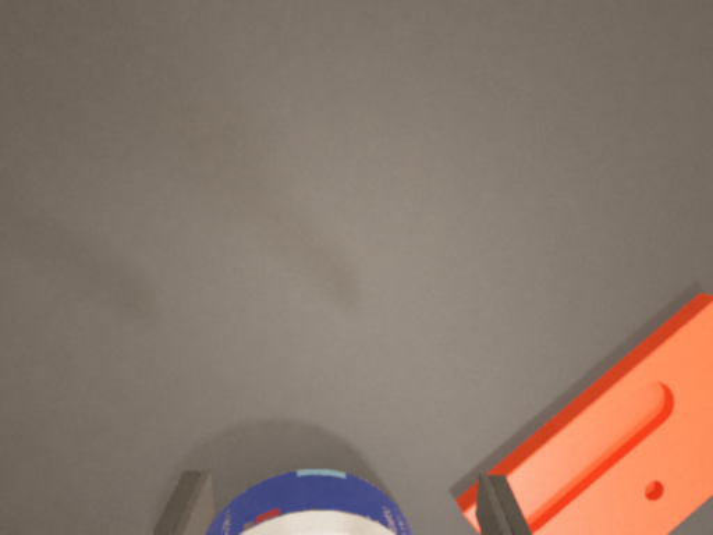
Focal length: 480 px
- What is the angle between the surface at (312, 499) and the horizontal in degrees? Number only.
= 90
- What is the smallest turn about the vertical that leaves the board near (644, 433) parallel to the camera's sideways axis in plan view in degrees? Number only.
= 38
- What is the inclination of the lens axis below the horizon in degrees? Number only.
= 81
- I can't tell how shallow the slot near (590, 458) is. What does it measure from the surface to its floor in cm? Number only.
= 0.5
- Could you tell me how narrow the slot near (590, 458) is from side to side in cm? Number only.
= 1.9
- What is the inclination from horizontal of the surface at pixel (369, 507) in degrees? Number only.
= 90
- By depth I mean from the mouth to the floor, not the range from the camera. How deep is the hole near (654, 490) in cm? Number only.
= 0.5
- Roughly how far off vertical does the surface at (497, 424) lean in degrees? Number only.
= 90
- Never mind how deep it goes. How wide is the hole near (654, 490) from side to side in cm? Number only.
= 0.9
